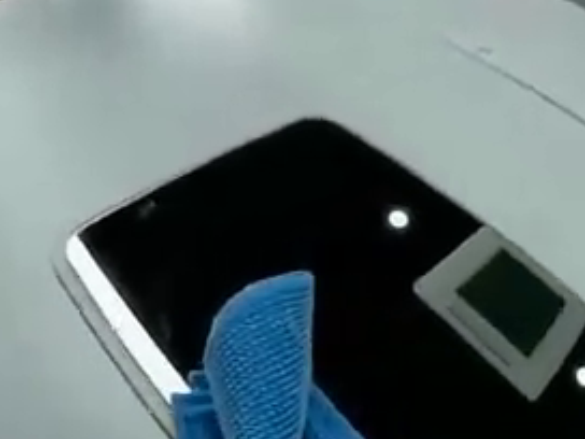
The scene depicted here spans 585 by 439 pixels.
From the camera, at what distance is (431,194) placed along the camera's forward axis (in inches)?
8.56

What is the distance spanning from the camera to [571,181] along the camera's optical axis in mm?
255

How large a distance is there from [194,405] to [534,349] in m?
0.132

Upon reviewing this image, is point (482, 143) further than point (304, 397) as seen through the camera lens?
Yes

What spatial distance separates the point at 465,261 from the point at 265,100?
157mm

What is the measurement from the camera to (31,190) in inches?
8.02

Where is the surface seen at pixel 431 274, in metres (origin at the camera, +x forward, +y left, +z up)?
(0.182, -0.058, -0.022)

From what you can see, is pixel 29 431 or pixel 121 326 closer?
pixel 29 431

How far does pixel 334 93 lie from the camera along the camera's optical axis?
29.1cm

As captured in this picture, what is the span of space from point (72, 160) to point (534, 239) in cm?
24.7

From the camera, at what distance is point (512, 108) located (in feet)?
1.023

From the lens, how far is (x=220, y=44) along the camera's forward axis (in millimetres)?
336

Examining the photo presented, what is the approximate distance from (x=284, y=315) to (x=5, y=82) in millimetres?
303

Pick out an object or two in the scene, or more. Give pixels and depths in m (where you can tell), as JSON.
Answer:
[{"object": "mirror", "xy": [390, 308]}, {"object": "blue cleaning cloth", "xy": [261, 381], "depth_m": 0.106}]

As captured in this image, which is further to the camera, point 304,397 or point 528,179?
point 528,179

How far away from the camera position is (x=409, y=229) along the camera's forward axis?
7.85 inches

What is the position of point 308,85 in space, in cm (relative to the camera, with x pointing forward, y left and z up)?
(29.6, -1.2, 9.0)

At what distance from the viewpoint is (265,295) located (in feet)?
0.403
